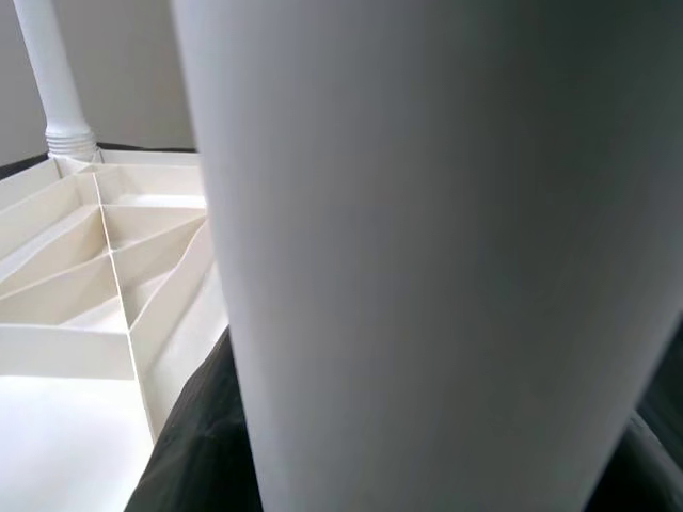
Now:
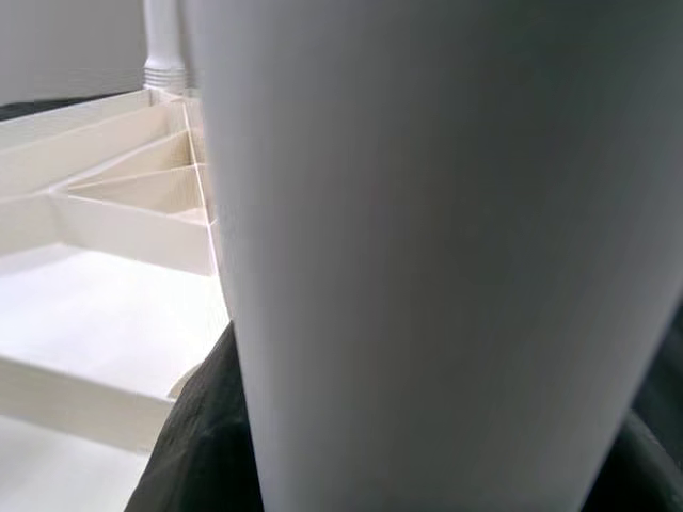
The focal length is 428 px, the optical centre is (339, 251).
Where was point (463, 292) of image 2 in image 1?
out of view
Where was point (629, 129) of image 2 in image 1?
out of view
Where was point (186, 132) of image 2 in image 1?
[98, 209]
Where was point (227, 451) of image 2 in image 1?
on the gripper
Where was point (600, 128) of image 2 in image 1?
out of view
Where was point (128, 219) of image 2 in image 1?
[47, 336]
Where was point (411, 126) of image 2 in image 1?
out of view
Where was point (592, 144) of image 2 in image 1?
out of view
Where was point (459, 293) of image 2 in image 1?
out of view
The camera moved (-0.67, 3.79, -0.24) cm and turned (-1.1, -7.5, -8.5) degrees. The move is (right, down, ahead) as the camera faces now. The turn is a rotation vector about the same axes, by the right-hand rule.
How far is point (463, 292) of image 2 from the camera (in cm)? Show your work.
In image 1: out of view, so can't triangulate
Estimated depth ≈ 4.5 cm
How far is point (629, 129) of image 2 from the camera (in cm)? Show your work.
In image 1: out of view, so can't triangulate
Estimated depth ≈ 3.9 cm
